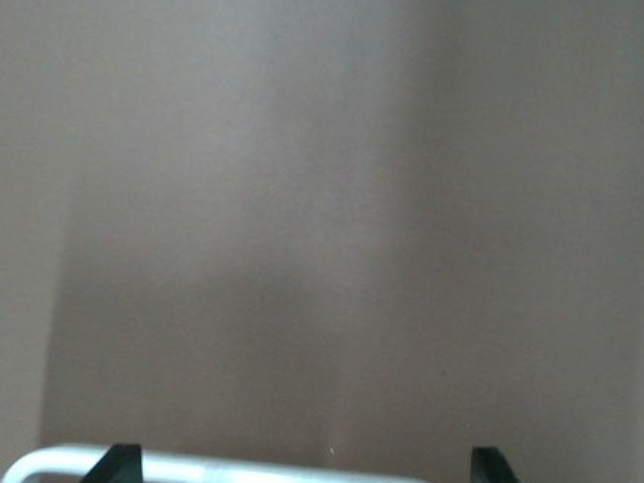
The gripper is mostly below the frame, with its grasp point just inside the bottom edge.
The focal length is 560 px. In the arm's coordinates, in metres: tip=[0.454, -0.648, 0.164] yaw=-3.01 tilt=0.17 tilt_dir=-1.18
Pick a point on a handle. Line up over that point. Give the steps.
Handle: pixel (252, 477)
Going straight down, the gripper lands at: (338, 391)
Gap right in the picture: about -0.026 m
Gap up in the picture: about -0.014 m
Picture right, in the arm's axes = (cos(yaw), sin(yaw)) = (cos(-3.01), sin(-3.01)) = (-0.991, -0.131)
Picture up, in the arm's axes = (-sin(yaw), cos(yaw)) = (0.131, -0.991)
Move = gap right * picture right + gap up * picture up = -0.026 * (-0.991, -0.131) + (-0.014) * (0.131, -0.991) = (0.024, 0.017) m
Target = tip + move = (0.454, -0.648) + (0.024, 0.017) = (0.478, -0.631) m
Distance to move = sqrt(0.024^2 + 0.017^2) = 0.029 m
Already lined up (within 0.02 m)? 0.029 >= 0.02, so no
